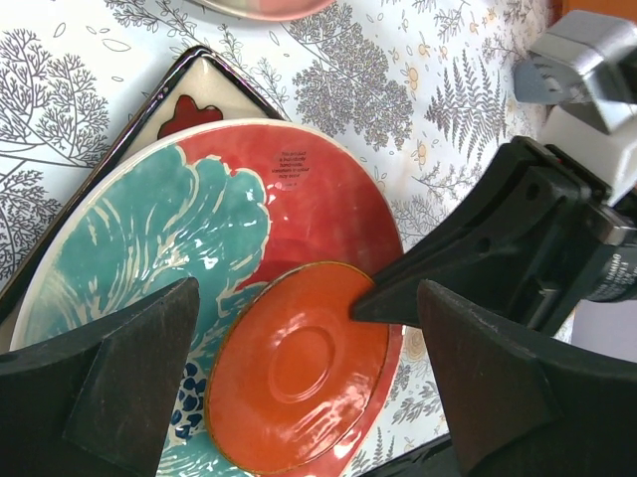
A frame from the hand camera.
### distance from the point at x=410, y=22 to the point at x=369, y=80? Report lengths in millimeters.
About 70 mm

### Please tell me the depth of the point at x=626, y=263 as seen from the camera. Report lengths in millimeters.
About 188 mm

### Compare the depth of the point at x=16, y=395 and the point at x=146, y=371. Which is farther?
The point at x=146, y=371

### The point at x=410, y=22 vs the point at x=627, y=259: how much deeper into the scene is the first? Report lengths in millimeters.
About 109 mm

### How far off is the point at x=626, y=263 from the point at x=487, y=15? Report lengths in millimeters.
About 295 mm

